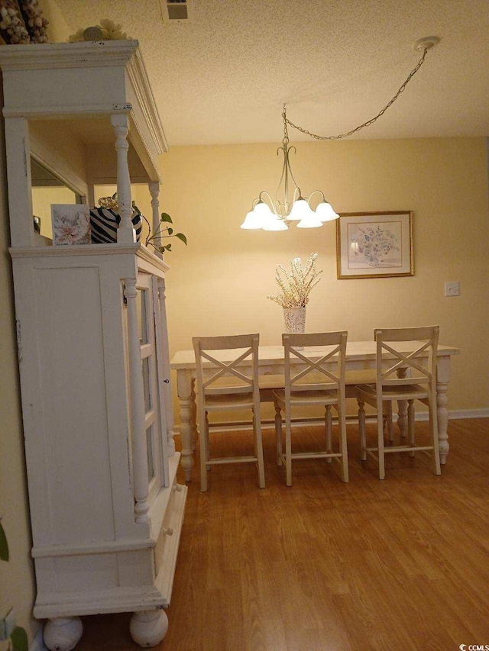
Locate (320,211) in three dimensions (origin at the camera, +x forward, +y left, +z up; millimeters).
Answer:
(2916, -500, 749)

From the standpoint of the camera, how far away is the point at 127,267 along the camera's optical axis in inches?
52.8

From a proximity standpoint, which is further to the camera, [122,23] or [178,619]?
[122,23]

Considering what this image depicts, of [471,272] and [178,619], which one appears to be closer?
[178,619]

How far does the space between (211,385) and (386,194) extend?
2231 mm

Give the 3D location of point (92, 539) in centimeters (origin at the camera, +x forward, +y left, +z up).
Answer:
(136, 47, -66)

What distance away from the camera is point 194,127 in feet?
11.0

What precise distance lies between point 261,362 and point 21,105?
6.08ft

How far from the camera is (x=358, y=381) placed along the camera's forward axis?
3156 mm

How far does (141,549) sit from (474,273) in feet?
11.9

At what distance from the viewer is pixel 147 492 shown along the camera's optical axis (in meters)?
1.41

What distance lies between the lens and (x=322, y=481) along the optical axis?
2668 millimetres

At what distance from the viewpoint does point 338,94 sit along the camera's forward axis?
9.54 feet

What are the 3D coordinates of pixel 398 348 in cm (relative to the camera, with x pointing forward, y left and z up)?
(304, -106, -16)

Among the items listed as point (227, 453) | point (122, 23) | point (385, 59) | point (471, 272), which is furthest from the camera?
point (471, 272)

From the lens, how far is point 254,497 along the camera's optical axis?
8.13 ft

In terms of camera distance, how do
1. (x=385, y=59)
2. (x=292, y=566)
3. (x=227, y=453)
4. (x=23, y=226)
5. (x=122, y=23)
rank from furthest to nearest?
(x=227, y=453)
(x=385, y=59)
(x=122, y=23)
(x=292, y=566)
(x=23, y=226)

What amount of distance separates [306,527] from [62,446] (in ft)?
4.19

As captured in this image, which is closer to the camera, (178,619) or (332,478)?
(178,619)

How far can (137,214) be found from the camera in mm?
1659

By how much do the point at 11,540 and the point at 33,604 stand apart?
27cm

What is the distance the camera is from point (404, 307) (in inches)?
153

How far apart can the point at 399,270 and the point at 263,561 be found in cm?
280
